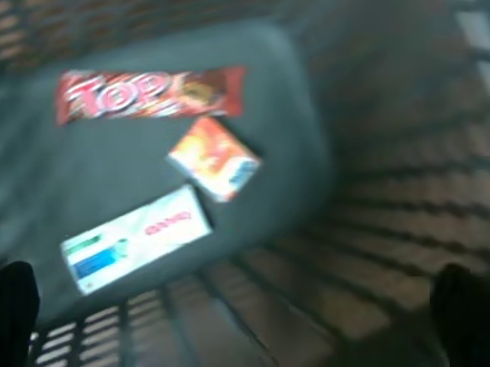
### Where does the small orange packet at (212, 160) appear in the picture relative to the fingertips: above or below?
Above

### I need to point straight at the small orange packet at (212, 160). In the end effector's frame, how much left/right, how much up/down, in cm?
1.8 left / 11.7 down

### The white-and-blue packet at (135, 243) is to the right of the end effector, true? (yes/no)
No

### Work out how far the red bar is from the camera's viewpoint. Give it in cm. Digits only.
39.7

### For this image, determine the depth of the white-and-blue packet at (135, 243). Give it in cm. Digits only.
37.2

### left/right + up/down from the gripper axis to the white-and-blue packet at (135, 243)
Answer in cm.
8.8 left / 17.5 down

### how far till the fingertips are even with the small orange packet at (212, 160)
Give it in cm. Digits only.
27.5

